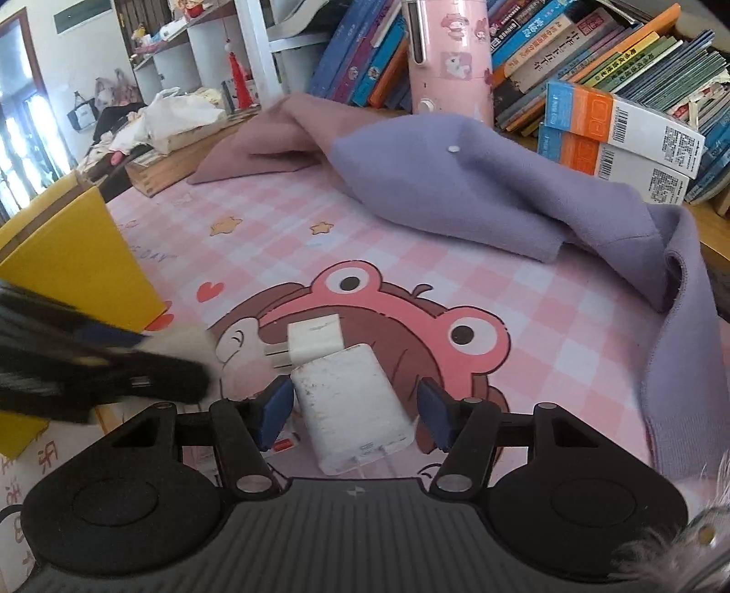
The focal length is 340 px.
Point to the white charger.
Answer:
(351, 405)

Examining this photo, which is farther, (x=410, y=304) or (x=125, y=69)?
(x=125, y=69)

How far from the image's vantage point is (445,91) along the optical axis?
261mm

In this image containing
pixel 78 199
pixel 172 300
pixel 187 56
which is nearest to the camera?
pixel 78 199

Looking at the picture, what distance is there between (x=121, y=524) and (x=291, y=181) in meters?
0.385

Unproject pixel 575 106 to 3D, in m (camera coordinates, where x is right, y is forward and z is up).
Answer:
(0.176, 0.195, 0.158)

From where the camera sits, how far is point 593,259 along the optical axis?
0.712 feet

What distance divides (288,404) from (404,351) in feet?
0.278

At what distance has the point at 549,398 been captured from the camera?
15.4 cm

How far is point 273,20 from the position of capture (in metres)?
0.372

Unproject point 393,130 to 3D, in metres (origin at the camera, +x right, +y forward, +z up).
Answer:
(0.031, 0.242, 0.137)

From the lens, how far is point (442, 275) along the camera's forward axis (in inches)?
9.08

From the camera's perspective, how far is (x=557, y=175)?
0.644 feet

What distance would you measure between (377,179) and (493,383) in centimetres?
17.4

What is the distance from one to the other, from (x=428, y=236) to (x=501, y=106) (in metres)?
0.201

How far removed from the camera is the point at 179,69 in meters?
0.875

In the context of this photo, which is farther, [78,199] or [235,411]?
[78,199]

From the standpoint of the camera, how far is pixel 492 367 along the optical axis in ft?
0.575
